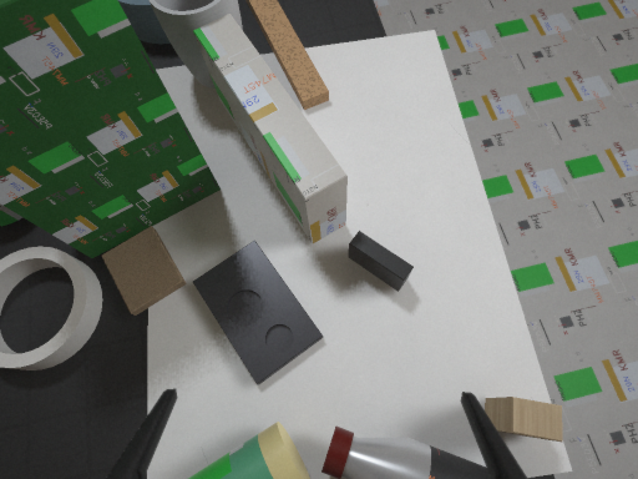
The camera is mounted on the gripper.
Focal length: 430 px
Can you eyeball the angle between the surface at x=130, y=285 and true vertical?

90 degrees

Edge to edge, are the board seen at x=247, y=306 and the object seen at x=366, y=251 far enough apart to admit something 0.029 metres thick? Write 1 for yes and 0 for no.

1

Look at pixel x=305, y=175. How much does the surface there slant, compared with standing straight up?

90 degrees

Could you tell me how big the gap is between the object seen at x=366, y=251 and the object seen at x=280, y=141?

0.021 metres

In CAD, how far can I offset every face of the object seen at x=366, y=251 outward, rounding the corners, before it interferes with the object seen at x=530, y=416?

0.100 metres

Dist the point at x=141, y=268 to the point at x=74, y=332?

0.067 metres

